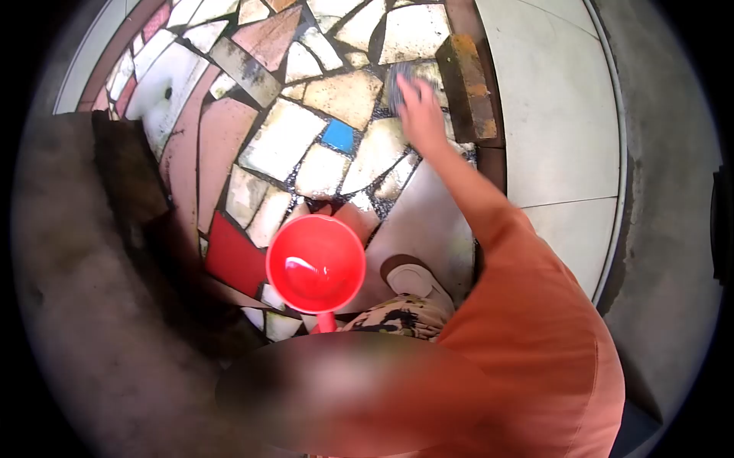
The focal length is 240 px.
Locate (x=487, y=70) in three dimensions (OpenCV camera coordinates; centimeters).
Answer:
(23.0, -30.7, 34.6)

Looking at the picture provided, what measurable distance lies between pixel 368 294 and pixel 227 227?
1.402 ft

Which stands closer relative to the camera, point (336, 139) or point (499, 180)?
point (499, 180)

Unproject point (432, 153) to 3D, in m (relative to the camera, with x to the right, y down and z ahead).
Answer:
(0.103, -0.121, 0.365)

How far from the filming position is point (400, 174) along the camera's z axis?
1.718 feet

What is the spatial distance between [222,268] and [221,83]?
1.733 feet

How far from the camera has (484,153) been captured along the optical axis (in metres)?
0.47

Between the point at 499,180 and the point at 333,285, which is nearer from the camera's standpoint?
the point at 499,180

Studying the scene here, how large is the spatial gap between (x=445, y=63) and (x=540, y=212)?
1.253 ft

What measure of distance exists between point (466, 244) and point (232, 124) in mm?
667

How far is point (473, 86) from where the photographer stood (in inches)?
14.35

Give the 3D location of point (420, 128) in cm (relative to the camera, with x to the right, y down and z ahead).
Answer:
(8.3, -16.3, 36.2)

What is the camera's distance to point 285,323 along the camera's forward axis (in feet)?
2.13

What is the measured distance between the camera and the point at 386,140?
50.0cm

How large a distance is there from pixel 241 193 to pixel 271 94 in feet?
0.85

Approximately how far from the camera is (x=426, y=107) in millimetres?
352

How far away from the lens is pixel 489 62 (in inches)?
13.13

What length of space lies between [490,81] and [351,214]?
1.396ft

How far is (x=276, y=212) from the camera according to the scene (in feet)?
1.78

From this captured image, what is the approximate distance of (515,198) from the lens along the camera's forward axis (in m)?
0.40
